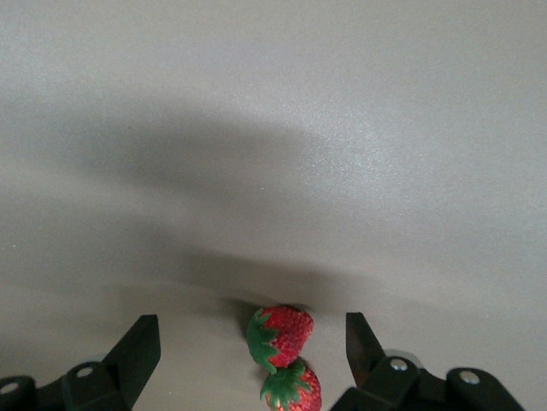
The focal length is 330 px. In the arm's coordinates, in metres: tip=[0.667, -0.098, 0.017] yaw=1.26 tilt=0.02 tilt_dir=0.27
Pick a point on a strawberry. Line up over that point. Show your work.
Strawberry: at (279, 329)
Spot straight below the gripper: (255, 309)
Offset right in the image ≈ 0.014 m
Offset up in the image ≈ -0.006 m
Image right, in the arm's axes = (cos(yaw), sin(yaw)) = (cos(1.26), sin(1.26)) = (0.306, 0.952)
Image up, in the arm's axes = (-sin(yaw), cos(yaw)) = (-0.952, 0.306)
Move = offset right * image right + offset up * image up = 0.014 * (0.306, 0.952) + (-0.006) * (-0.952, 0.306) = (0.010, 0.011) m
New position = tip + move = (0.667, -0.098) + (0.010, 0.011) = (0.677, -0.087) m
Length of the move = sqrt(0.010^2 + 0.011^2) = 0.015 m
Lined up before moving (within 0.02 m)? 0.015 < 0.02, so yes
